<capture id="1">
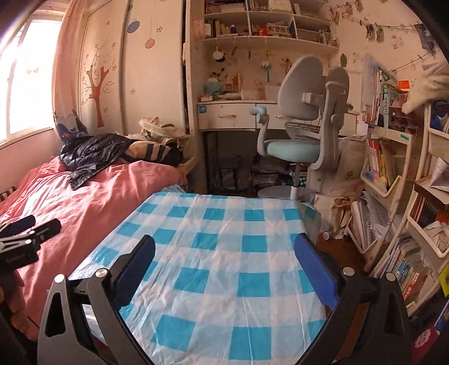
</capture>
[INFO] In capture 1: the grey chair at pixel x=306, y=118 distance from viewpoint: 638 mm
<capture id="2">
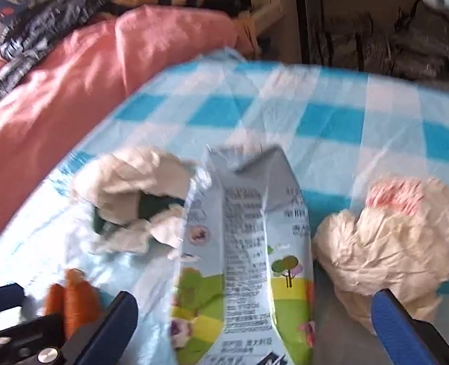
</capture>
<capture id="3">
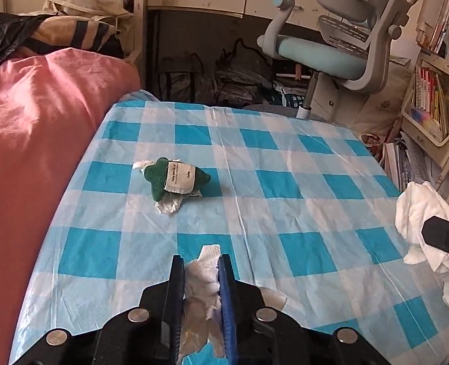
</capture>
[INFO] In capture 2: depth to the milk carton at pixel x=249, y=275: 119 mm
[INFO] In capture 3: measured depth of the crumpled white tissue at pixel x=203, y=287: 116 mm
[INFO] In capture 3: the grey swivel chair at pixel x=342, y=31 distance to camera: 665 mm
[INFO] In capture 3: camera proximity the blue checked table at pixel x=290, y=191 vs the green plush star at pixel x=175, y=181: the green plush star
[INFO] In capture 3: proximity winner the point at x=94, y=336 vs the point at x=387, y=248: the point at x=94, y=336
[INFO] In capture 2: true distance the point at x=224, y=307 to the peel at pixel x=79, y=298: 93 mm
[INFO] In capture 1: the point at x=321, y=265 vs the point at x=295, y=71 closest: the point at x=321, y=265
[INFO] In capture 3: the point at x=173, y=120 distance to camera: 438 mm
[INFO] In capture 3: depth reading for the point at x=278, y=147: 428 mm
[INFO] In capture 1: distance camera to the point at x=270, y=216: 452 mm
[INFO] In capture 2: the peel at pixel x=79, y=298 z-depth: 145 mm
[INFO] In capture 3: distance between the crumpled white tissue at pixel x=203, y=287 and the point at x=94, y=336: 57 mm
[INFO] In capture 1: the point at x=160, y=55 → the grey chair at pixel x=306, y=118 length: 1141 mm
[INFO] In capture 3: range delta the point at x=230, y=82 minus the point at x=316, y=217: 1111 mm
